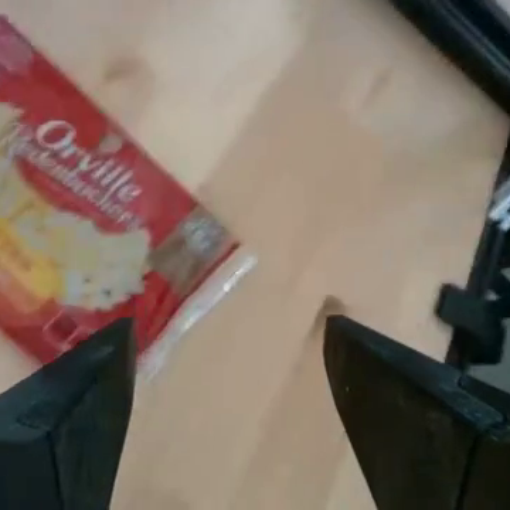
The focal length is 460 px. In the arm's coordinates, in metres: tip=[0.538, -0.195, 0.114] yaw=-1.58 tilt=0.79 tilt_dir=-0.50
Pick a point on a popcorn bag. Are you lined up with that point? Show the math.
Popcorn bag: pixel (9, 183)
Spot straight below the gripper: (116, 374)
Gap right in the picture ≈ -0.054 m
Gap up in the picture ≈ 0.075 m
Picture right, in the arm's axes = (cos(yaw), sin(yaw)) = (cos(-1.58), sin(-1.58)) = (-0.009, -1.000)
Picture up, in the arm's axes = (-sin(yaw), cos(yaw)) = (1.000, -0.009)
Move = gap right · picture right + gap up · picture up = -0.054 · (-0.009, -1.000) + 0.075 · (1.000, -0.009) = (0.075, 0.053) m
Target = tip + move = (0.538, -0.195) + (0.075, 0.053) = (0.613, -0.142) m
Length of the move = √(0.075² + 0.053²) = 0.092 m
Lined up (within 0.02 m)? 0.092 ≥ 0.02, so no
